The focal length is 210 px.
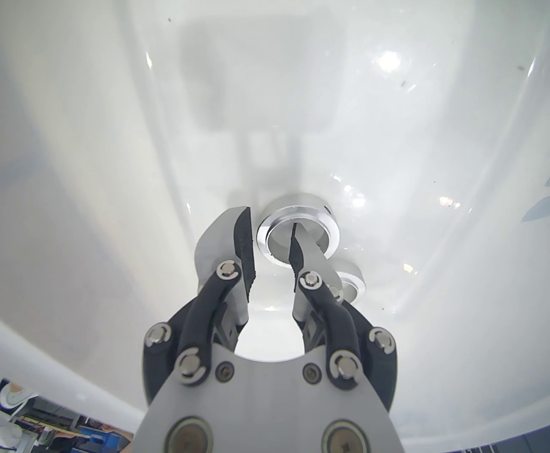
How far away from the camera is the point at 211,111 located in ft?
0.314

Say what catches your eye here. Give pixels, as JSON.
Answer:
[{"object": "clear plastic tray", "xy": [430, 128]}, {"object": "silver ring", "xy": [300, 214]}]

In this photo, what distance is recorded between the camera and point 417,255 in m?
0.144

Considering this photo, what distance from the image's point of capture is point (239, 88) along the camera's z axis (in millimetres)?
89

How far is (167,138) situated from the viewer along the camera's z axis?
10.4 centimetres

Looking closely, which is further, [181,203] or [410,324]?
[410,324]

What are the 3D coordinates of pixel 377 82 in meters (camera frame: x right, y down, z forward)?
(0.047, -0.064, 0.085)

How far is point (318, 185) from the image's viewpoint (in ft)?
0.380

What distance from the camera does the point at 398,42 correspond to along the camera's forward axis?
0.249 feet

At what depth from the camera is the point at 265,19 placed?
0.075 metres

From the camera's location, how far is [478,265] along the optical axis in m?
0.146

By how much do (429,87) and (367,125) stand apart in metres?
0.030

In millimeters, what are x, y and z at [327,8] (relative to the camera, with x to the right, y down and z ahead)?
(22, -84, 71)

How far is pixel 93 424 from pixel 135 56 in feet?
17.571

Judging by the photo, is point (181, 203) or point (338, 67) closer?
point (338, 67)

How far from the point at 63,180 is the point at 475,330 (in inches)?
15.47

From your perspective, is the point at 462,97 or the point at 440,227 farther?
the point at 440,227

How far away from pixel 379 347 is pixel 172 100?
13.4cm
